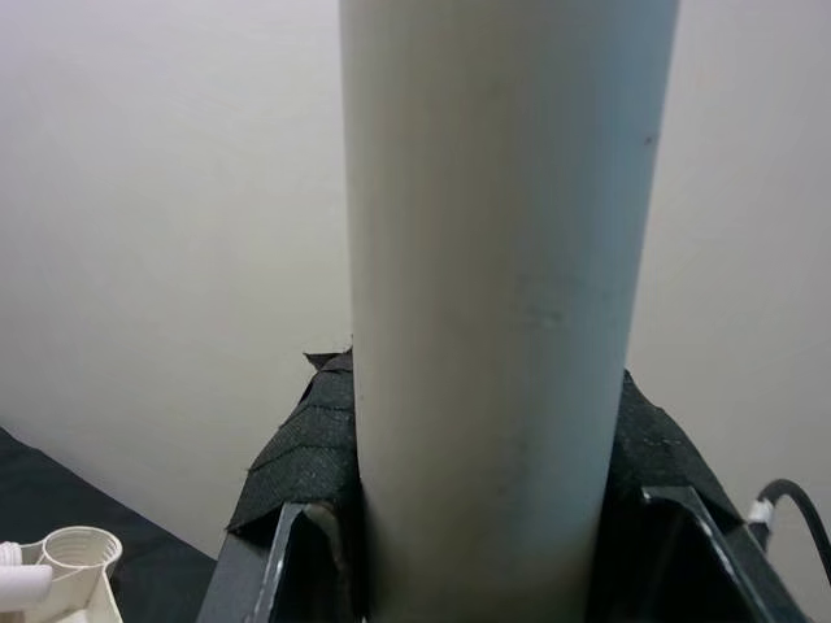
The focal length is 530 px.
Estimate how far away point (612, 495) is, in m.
0.063
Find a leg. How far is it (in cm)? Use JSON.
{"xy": [507, 299], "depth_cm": 5.5}
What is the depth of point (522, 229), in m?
0.058
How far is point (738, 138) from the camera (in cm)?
44.2
